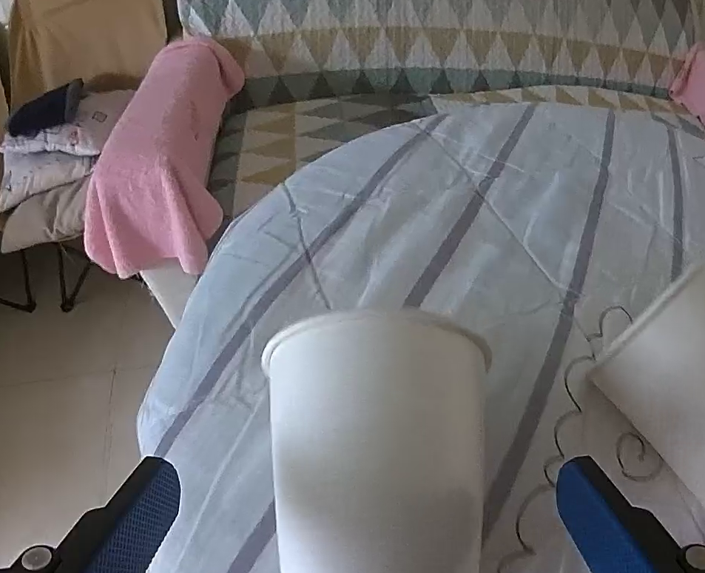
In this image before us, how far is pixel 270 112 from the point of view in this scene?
3.512 ft

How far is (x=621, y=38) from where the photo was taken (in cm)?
107.2

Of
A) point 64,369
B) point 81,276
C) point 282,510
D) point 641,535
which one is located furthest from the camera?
point 81,276

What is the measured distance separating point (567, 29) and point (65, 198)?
1.398 m

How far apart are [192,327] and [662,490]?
0.227 metres

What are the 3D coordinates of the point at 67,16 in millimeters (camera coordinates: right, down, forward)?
(-811, -794, 947)

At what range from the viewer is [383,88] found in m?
1.139

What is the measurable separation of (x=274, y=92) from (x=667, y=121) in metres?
1.130

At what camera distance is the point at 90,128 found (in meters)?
0.919

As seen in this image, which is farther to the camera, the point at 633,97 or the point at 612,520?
the point at 633,97

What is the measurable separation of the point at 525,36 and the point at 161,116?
38.35 inches

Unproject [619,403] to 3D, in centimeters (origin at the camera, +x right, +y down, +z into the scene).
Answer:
(10.1, 4.2, 14.7)

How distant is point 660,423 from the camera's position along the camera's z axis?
130 mm

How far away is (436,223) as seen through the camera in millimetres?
244

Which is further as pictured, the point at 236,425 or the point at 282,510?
the point at 236,425

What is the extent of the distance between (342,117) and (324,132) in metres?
0.086

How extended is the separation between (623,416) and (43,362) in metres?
1.401

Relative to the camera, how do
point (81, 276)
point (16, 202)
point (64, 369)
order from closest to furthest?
1. point (16, 202)
2. point (64, 369)
3. point (81, 276)

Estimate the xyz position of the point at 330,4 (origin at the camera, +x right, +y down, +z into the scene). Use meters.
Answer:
(-0.060, -0.715, 0.992)

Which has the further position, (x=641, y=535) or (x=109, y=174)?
(x=109, y=174)

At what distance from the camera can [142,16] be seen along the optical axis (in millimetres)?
993

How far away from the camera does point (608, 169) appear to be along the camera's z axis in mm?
281

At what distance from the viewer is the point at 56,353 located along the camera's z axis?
1121mm
